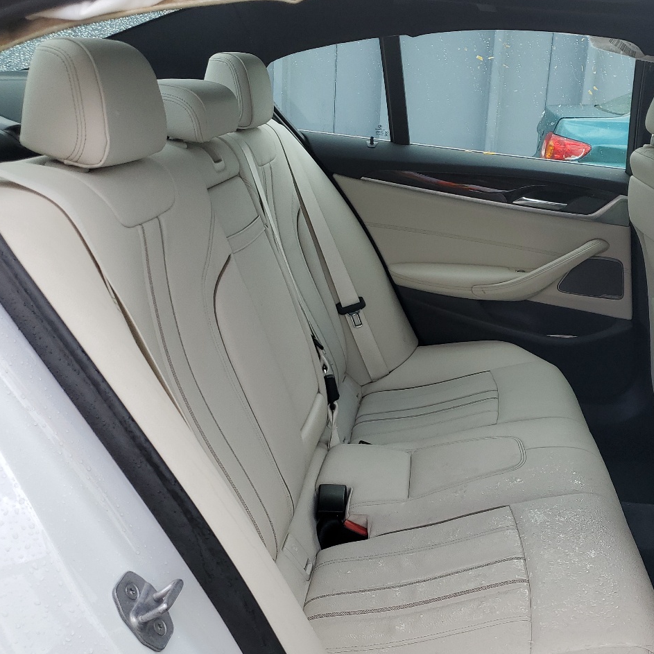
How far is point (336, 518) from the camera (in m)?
1.43
